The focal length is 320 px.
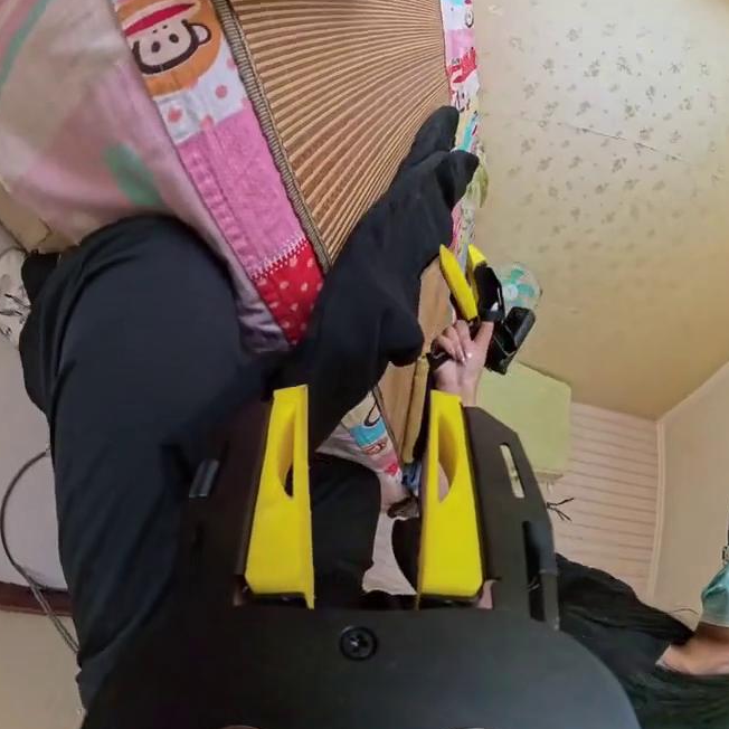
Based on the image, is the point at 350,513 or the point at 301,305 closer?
the point at 301,305

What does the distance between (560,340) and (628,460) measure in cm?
149.1

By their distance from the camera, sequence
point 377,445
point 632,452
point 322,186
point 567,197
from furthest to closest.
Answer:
point 632,452, point 567,197, point 377,445, point 322,186

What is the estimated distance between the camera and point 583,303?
1847 mm

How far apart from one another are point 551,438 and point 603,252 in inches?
59.07

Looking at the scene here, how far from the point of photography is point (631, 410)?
2.47m

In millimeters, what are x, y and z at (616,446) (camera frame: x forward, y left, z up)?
(2403, -2448, -735)

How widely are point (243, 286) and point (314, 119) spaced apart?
16.2cm

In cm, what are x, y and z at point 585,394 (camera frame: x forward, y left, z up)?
(256.8, -210.5, -23.8)

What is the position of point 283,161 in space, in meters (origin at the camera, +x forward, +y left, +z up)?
(0.212, 0.062, 0.156)

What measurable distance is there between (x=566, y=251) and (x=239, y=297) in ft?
6.50

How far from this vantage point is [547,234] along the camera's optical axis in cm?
158.0

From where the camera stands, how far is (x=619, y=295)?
1.67 meters

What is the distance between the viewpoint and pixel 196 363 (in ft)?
0.67

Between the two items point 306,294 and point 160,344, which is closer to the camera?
point 160,344

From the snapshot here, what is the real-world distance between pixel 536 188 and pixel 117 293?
1.84m

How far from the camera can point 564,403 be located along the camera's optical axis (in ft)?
7.85

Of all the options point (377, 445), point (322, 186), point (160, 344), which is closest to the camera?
point (160, 344)

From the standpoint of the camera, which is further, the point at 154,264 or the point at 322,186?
the point at 322,186

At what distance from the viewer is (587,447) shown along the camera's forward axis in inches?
97.17

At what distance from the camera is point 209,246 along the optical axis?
22.2cm

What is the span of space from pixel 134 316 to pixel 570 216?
6.422 ft

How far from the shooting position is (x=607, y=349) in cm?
205.6
